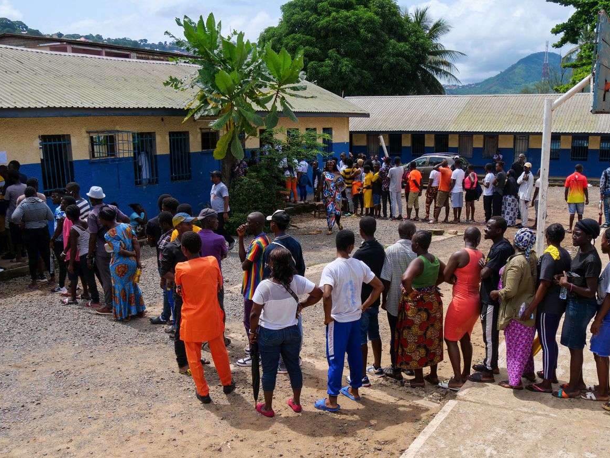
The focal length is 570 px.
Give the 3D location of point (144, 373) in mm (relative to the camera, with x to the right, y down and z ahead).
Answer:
(-1703, 1533, 5987)

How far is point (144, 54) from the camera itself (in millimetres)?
24243

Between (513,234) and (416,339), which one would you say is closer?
(416,339)

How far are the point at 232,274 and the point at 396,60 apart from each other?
27.0 metres

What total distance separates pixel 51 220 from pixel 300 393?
18.8ft

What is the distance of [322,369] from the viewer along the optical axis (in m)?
6.25

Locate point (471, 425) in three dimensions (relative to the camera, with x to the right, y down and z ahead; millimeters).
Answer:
(1355, 1596, 4619)

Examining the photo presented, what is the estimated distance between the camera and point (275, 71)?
12.9 meters

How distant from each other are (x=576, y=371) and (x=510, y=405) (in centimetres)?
68

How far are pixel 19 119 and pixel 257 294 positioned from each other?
850 centimetres

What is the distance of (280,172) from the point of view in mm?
14665

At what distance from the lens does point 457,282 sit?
17.8 ft

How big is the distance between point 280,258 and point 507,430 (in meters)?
2.28

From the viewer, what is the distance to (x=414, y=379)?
5.73 meters

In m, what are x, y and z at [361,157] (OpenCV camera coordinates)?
(1.89, -2.42, 19.13)

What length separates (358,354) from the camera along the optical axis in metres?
5.23

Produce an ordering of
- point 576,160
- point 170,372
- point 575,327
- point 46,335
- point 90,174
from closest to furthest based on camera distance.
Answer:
point 575,327
point 170,372
point 46,335
point 90,174
point 576,160

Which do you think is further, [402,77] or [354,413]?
[402,77]

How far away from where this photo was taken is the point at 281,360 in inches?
249

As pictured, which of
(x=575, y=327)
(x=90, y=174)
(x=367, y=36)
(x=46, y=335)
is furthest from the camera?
(x=367, y=36)

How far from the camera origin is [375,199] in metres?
15.6

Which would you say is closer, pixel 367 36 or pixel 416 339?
pixel 416 339

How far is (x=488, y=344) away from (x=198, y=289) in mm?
2883
